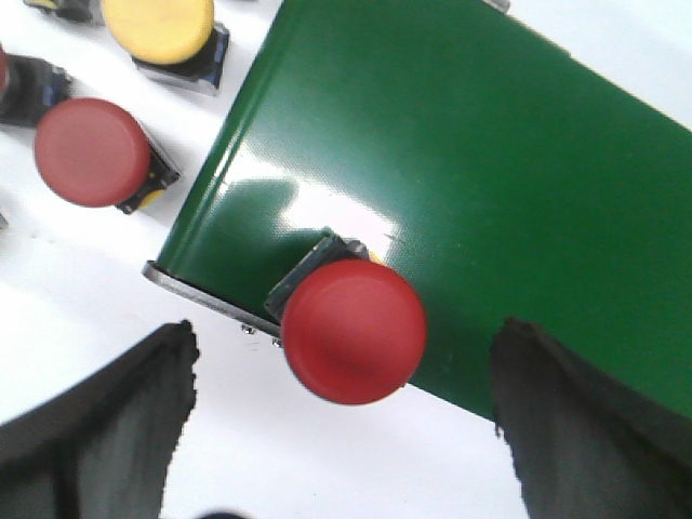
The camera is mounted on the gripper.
With image rows numbered from the top starting at zero, is the row number of the red button located at <354, 327> smaller than that of the yellow button located at <159, 31>?
No.

One person says the yellow button located at <159, 31> is left of the red button located at <354, 327> in the camera view; another says right. Which word did the correct person use: right or left?
Left.

After mirroring the image left-to-right, would the yellow button located at <159, 31> sit to the left or right of the red button located at <354, 327>?
Right.

